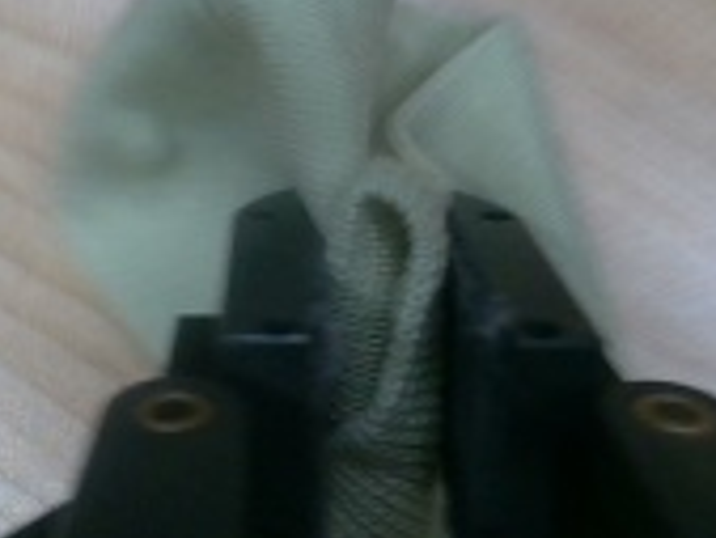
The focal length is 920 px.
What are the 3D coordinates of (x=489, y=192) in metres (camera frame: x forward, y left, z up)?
(0.103, -0.014, 0.008)

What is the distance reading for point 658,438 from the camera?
0.068 m

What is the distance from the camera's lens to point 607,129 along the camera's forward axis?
0.420 feet

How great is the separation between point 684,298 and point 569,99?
0.031 metres

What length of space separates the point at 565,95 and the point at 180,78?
0.187ft

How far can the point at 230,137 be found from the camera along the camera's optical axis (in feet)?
0.314

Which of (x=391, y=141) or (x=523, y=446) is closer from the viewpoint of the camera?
(x=523, y=446)

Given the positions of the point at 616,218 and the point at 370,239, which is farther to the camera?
the point at 616,218

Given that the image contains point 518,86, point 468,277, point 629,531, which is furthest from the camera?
point 518,86

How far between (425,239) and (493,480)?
26mm

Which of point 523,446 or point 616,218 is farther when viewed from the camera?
point 616,218

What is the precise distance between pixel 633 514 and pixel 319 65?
0.053 metres

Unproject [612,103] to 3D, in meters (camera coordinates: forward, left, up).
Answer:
(0.129, -0.034, 0.023)

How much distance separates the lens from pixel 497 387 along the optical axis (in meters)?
0.075

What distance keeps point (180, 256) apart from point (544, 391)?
0.042 metres

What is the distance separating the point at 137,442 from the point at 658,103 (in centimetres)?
9.3

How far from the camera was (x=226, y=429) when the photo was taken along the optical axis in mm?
66

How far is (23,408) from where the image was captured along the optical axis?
114mm

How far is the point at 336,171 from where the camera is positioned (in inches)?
3.66

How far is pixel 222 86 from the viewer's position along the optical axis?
0.315ft

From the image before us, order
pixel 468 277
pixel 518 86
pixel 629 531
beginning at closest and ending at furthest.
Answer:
pixel 629 531, pixel 468 277, pixel 518 86

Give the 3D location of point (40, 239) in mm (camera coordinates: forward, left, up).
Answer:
(117, 42, 4)

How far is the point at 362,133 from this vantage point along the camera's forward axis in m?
0.096
